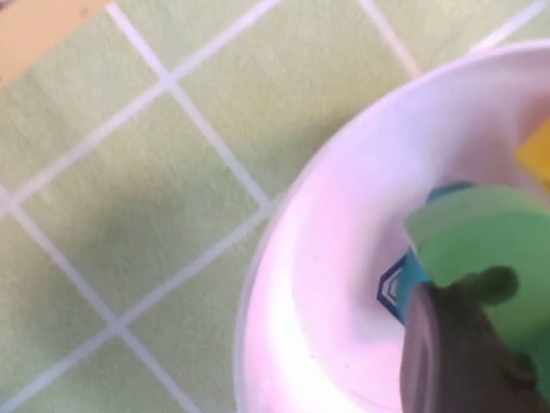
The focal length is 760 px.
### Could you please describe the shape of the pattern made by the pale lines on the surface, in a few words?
A grid of squares.

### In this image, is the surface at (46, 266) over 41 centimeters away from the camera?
no

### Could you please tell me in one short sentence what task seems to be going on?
The gripper seems to be picking up objects from a bowl or placing them into it.

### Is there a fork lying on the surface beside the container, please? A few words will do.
No, there isn't one.

